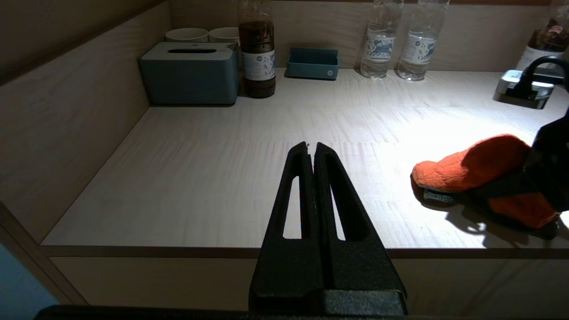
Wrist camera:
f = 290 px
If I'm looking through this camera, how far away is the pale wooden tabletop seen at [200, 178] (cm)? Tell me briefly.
The distance between the lens and the pale wooden tabletop seen at [200, 178] is 40 centimeters.
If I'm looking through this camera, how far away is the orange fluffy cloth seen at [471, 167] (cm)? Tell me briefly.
The distance between the lens and the orange fluffy cloth seen at [471, 167] is 33 centimeters.
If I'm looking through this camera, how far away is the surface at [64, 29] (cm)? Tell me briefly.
The distance between the lens and the surface at [64, 29] is 36 centimeters.
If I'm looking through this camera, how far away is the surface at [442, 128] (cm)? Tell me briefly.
The distance between the lens and the surface at [442, 128] is 51 centimeters.
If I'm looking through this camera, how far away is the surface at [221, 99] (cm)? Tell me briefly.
The distance between the lens and the surface at [221, 99] is 55 centimeters.
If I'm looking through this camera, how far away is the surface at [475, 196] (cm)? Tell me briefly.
The distance between the lens and the surface at [475, 196] is 35 centimeters.
